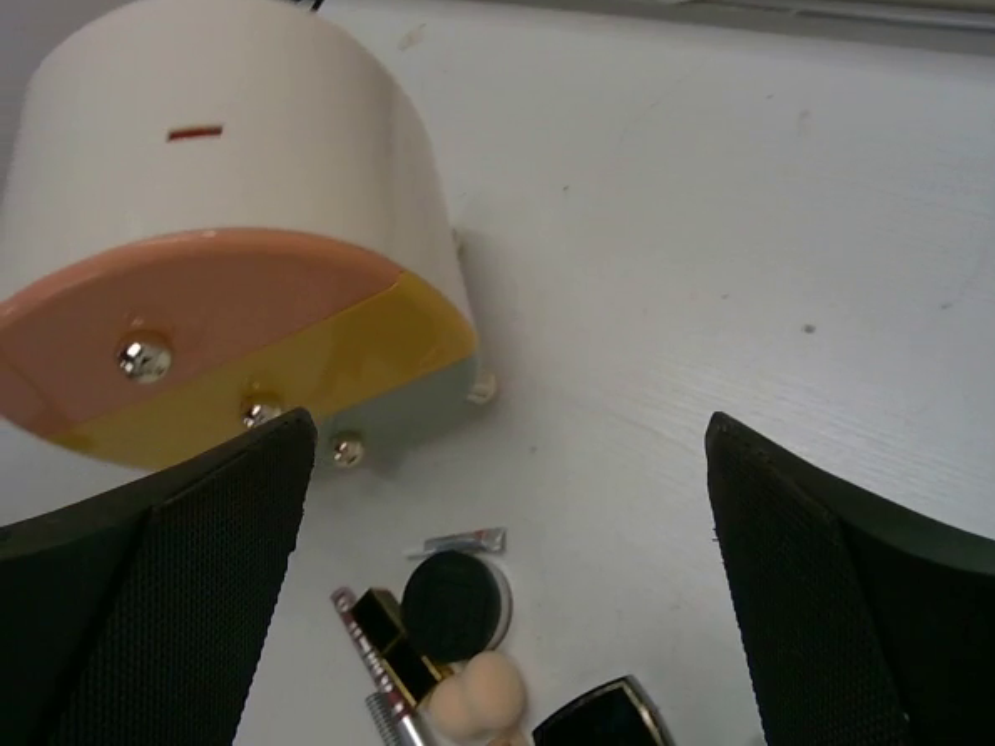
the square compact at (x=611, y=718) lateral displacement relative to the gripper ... right by 46 mm
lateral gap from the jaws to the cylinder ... left by 123 mm
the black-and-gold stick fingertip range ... 303 mm
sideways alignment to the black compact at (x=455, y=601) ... left by 41 mm
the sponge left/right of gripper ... left
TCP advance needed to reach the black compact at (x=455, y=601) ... 48 mm
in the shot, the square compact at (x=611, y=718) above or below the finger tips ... below
